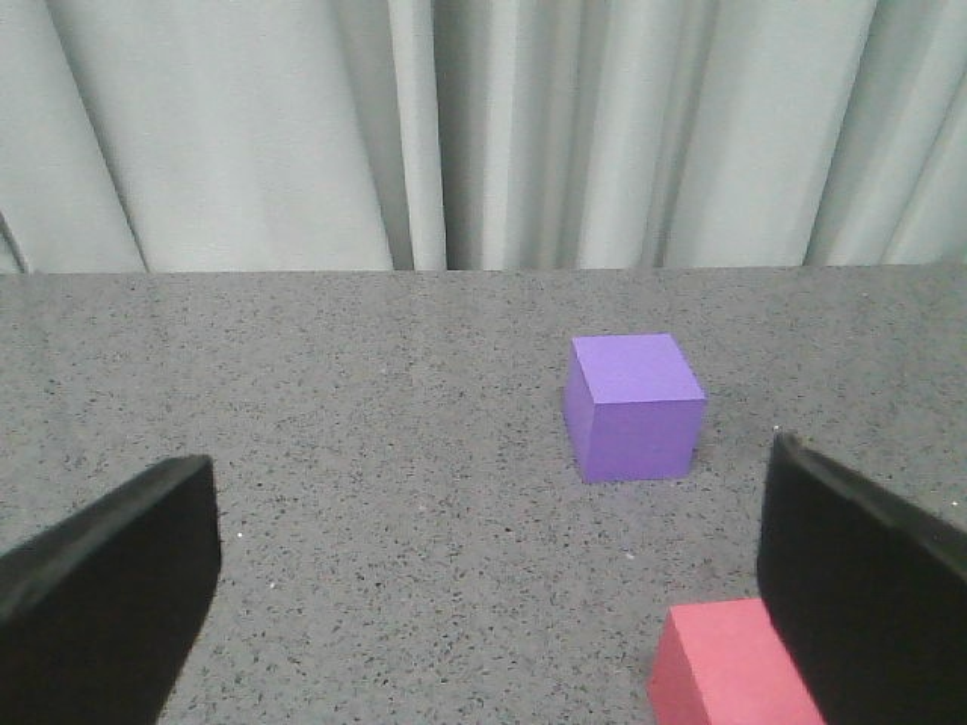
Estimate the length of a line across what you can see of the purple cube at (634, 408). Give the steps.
True span ≈ 8.1 cm
Edges: (632, 336), (637, 478)
Span in the image = √((637 - 632)² + (478 - 336)²) = 142 px
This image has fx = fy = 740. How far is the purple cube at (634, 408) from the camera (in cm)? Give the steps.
Depth = focal length × true span / span in the image = 740 × 8.1 / 142 = 42.2 cm
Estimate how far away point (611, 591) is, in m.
0.36
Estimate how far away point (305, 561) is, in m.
0.37
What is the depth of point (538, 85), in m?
0.56
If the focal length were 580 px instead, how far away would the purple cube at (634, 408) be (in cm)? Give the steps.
Depth = focal length × true span / span in the image = 580 × 8.1 / 142 = 33.1 cm
